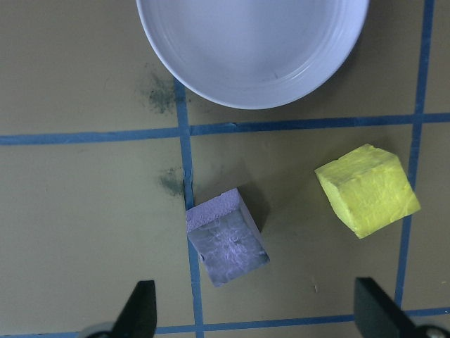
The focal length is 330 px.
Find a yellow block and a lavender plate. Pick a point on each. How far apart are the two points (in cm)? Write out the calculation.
Yellow block: pixel (367, 189), depth ≈ 28.8 cm
Lavender plate: pixel (253, 50), depth ≈ 30.7 cm
Difference across the image ≈ 16.4 cm
Depth difference = 30.7 - 28.8 = 1.9 cm
Distance = sqrt(difference across the image^2 + depth difference^2) = sqrt(16.4^2 + 1.9^2) = 16.5 cm
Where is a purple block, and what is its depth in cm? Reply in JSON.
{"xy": [226, 236], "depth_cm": 29.5}
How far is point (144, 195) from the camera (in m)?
0.342
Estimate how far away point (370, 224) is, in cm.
29.7
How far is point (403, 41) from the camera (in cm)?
31.4
